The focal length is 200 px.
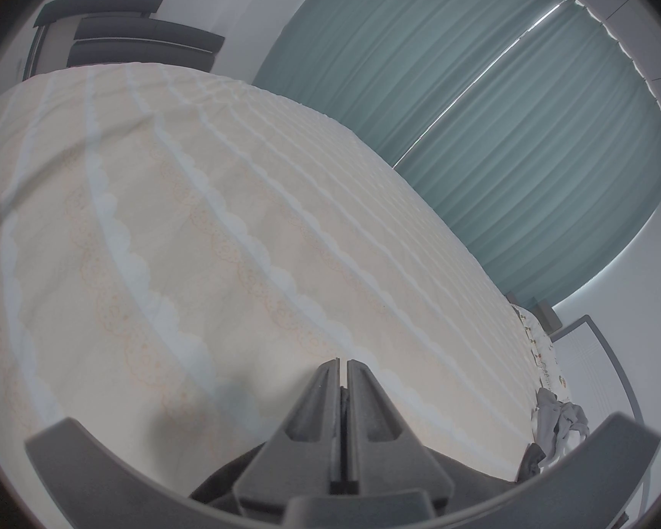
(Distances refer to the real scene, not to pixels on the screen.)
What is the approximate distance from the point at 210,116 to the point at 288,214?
21.6 centimetres

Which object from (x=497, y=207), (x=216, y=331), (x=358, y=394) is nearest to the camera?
(x=358, y=394)

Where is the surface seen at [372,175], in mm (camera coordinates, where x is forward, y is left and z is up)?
(540, -120, 262)

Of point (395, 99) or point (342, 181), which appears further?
point (395, 99)

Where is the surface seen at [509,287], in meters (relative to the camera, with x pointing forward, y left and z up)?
(1.199, -1.410, -0.183)

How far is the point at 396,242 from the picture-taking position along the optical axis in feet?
1.04

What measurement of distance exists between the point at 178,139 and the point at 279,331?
0.22m

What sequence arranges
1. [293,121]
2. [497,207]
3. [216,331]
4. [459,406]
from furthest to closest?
[497,207]
[293,121]
[459,406]
[216,331]

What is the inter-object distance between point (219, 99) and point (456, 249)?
2.814ft

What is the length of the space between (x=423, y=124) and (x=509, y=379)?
1.45m

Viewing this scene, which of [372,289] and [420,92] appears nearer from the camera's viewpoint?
[372,289]

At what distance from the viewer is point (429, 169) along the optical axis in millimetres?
1177

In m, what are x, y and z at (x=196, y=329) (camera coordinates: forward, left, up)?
(0.089, 0.070, -0.034)

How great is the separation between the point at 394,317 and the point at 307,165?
0.856ft

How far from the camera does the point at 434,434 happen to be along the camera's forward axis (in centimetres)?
12.5

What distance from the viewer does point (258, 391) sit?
0.09m

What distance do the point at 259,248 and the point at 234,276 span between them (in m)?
0.03

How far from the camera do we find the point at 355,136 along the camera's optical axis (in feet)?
3.24

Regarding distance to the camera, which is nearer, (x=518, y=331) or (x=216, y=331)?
(x=216, y=331)

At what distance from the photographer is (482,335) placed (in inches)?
12.91

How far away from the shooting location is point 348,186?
1.147 ft

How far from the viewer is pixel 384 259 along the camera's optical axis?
0.26m

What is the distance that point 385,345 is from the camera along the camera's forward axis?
16.1 centimetres
